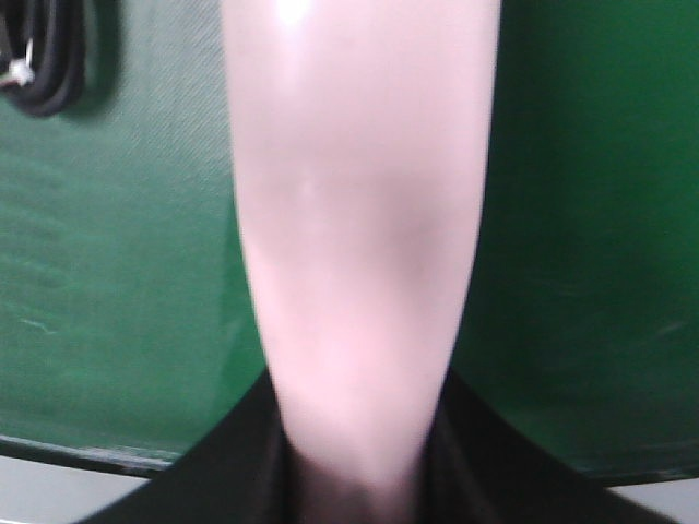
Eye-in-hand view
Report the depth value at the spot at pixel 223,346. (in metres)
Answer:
0.210 m.
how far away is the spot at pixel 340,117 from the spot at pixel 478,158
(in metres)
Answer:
0.024 m.
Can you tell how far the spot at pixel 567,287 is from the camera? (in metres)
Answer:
0.204 m.
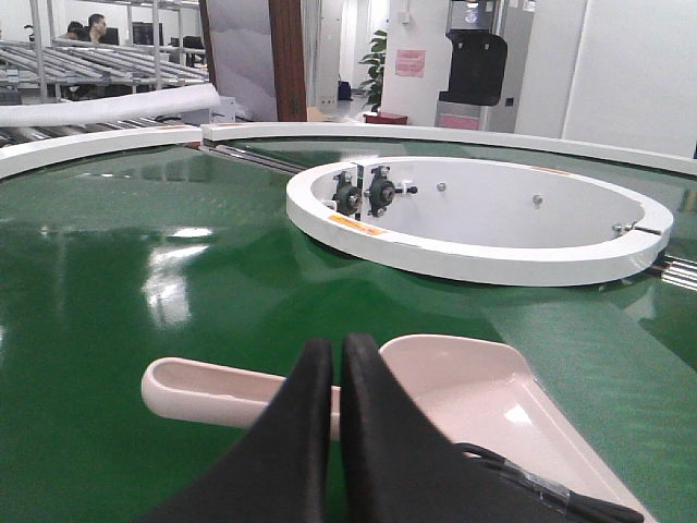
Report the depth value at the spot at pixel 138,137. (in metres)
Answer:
1.251 m.
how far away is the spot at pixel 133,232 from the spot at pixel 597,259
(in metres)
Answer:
0.582 m.
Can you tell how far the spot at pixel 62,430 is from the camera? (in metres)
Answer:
0.357 m.
